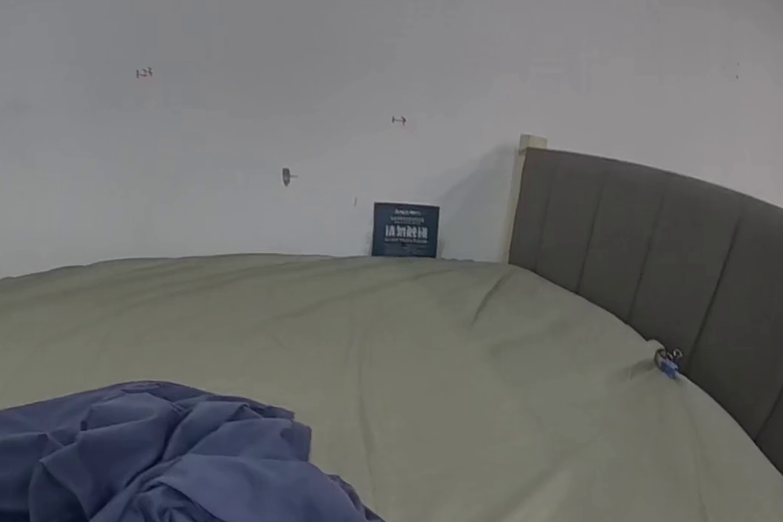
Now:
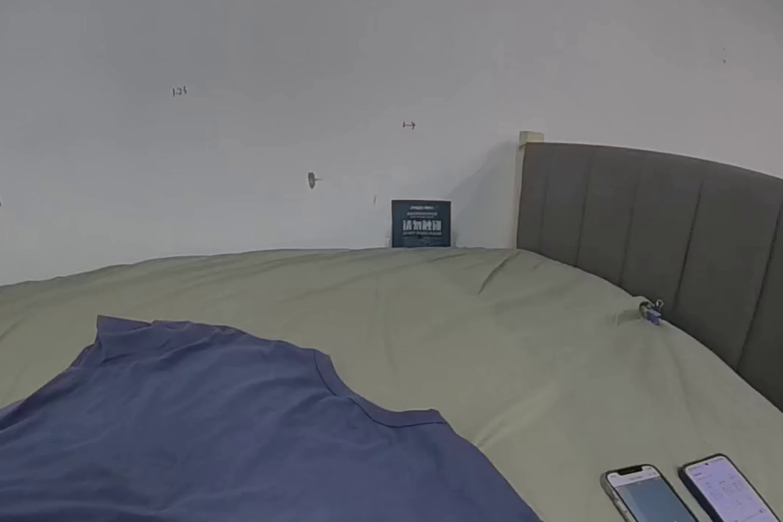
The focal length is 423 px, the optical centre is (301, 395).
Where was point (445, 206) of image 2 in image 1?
[432, 211]
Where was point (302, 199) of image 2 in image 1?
[276, 199]
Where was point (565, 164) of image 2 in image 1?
[573, 177]
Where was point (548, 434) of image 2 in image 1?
out of view
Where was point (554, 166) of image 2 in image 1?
[560, 178]
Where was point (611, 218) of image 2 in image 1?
[624, 245]
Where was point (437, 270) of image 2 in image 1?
[423, 291]
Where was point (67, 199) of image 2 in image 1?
[20, 191]
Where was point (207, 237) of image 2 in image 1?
[169, 237]
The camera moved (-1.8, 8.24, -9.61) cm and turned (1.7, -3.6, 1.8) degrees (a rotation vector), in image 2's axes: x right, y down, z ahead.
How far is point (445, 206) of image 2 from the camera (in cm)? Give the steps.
Match in image 1: (432, 211)
Lens distortion: too large to triangulate
Depth by eye ~ 109.0 cm
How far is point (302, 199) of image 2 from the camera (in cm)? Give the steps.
Match in image 1: (276, 199)
Lens distortion: too large to triangulate
Depth by eye ~ 108.0 cm
